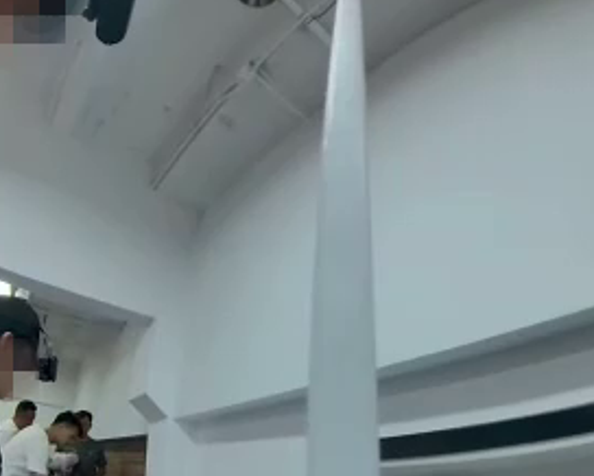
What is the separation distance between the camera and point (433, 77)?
144.2 centimetres

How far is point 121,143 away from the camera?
8.962 feet

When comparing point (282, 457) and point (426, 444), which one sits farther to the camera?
point (282, 457)

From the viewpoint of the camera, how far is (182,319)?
2.466 metres

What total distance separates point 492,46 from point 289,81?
46.68 inches

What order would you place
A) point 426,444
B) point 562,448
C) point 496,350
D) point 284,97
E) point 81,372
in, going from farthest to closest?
point 81,372 → point 284,97 → point 496,350 → point 426,444 → point 562,448

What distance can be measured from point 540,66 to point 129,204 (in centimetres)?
275.5

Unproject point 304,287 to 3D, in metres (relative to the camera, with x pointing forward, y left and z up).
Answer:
(1.423, -0.030, -0.209)

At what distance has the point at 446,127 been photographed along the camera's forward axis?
4.012ft

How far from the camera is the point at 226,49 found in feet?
6.872

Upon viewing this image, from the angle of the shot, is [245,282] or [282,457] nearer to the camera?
[282,457]

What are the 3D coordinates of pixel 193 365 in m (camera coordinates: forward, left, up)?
(1.982, 0.683, -0.778)

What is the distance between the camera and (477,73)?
4.066 ft

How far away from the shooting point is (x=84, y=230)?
2.284m

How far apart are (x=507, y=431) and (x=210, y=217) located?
9.192 feet

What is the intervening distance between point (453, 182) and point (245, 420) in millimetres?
1506

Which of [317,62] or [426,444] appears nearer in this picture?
[426,444]

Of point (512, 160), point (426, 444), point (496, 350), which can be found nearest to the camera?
point (426, 444)

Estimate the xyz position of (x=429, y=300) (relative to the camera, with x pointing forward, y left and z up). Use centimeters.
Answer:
(92.9, -39.8, -17.8)

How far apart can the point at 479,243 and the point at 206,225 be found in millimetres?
2328

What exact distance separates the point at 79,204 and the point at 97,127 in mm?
674

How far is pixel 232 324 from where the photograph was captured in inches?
70.35

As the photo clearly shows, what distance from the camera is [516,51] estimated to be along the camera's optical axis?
113.5 cm
